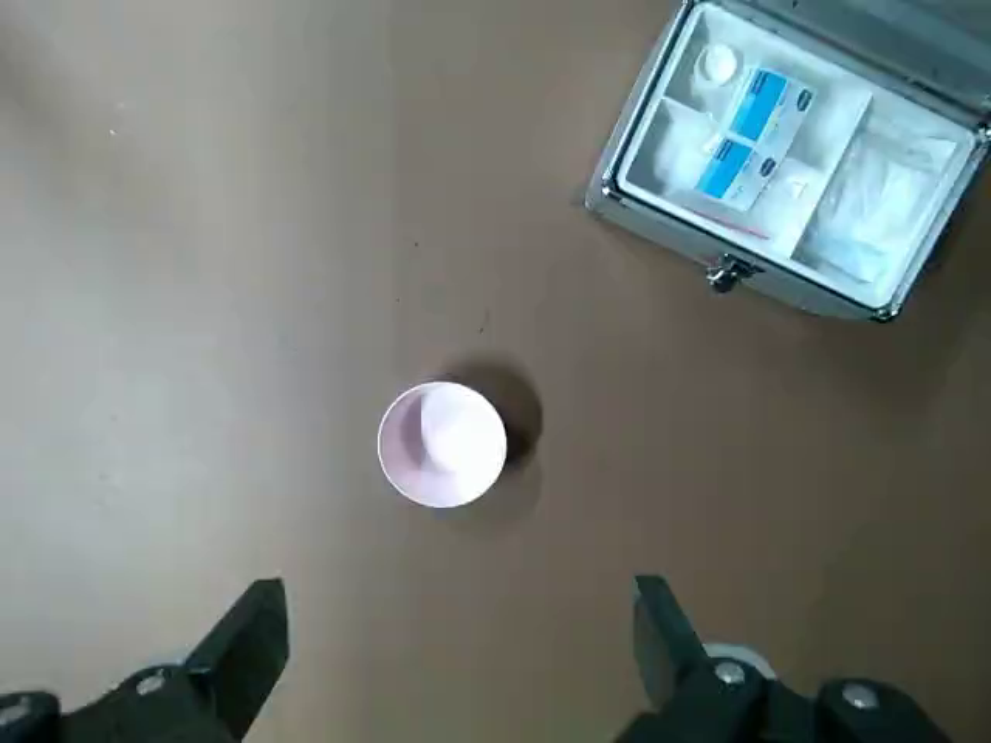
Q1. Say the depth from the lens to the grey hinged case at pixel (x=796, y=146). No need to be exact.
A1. Somewhere near 0.45 metres.

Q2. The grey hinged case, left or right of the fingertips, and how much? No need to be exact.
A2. I'd say 0.23 metres to the right.

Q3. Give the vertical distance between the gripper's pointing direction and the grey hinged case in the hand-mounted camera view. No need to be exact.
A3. It's 0.19 metres up.

